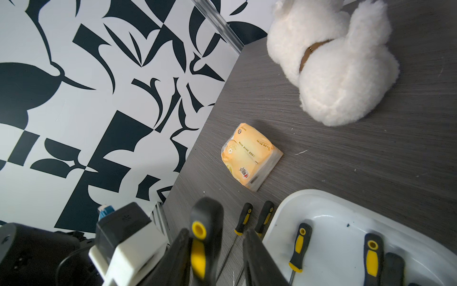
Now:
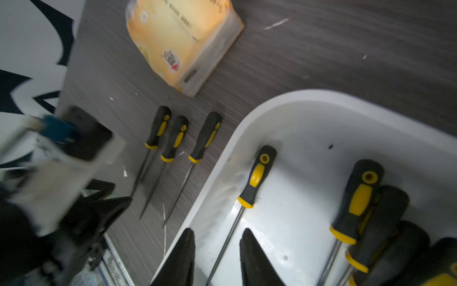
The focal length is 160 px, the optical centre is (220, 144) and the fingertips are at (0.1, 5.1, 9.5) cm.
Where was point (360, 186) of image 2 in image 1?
[368, 252]
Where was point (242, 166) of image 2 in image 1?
[289, 237]
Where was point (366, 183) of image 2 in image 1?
[372, 249]
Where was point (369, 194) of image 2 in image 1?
[376, 258]
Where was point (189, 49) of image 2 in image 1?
[253, 167]
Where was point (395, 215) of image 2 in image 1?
[398, 273]
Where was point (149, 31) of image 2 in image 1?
[232, 157]
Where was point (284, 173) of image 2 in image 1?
[320, 245]
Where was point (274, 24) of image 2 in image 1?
[300, 152]
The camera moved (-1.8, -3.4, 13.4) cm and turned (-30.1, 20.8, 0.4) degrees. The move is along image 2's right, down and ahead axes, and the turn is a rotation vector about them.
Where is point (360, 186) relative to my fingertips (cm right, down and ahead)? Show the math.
Match in image 1: (368, 252)
Lens distortion: small
Corrected for the turn = (368, 252) rotated by (30.1, -20.8, -0.4) degrees = (272, 145)
Parallax in x = 272 - 360 = -88 px
Pixels from centre = 272 - 220 = 52 px
Depth = (focal length × move right - pixels from centre × move ahead) / parallax = (160 × (-1.8) - 52 × 13.4) / (-88) = (-288 - 696.8) / (-88) = -984.8 / (-88) = 11.2 cm
Right of the camera ≈ 9.9 cm
Down from the camera ≈ 2.8 cm
Offset = (right, down, depth) - fingertips = (9.9, 2.8, 11.2) - (0.1, 5.1, 9.5) = (9.8, -2.3, 1.7) cm
If I closed now, would that point be between the fingertips? no
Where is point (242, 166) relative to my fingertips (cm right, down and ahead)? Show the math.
Match in image 1: (289, 237)
Lens distortion: small, but non-square pixels can throw off triangulation
Depth ≈ 14.9 cm
Right of the camera ≈ 2.1 cm
Down from the camera ≈ 1.9 cm
Offset = (right, down, depth) - fingertips = (2.1, 1.9, 14.9) - (0.1, 5.1, 9.5) = (2.0, -3.2, 5.4) cm
If I closed now, would that point be between the fingertips? no
